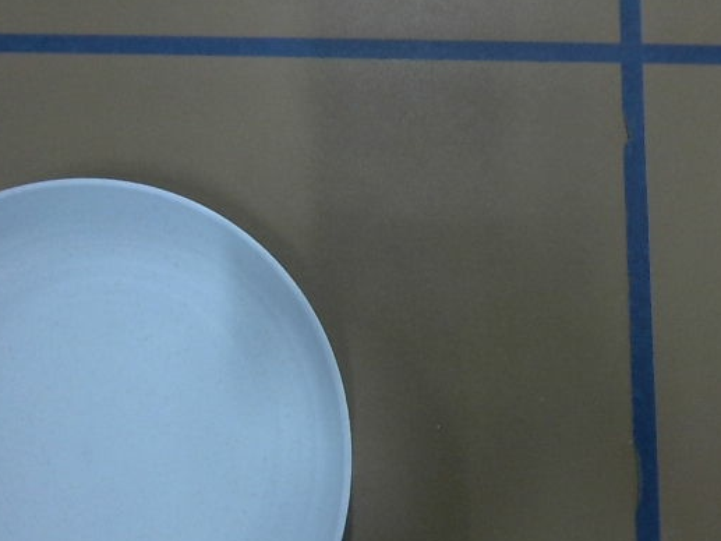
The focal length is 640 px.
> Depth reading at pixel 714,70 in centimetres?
Around 29.4 cm
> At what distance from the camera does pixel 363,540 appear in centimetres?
Around 27.5 cm
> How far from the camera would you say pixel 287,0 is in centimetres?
Around 31.4 cm
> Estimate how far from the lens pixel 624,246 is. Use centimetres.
Around 28.4 cm
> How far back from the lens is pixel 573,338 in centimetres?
Around 28.0 cm
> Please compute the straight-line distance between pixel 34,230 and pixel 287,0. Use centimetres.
Around 15.9 cm
